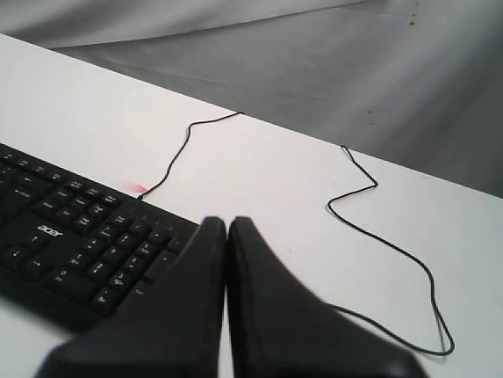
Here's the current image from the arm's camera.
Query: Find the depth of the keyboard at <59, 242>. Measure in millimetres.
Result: It's about 355 mm away.
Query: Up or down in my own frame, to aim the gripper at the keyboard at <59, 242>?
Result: Go down.
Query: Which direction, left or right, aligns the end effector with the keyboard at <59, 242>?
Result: Left, as far as I can tell.
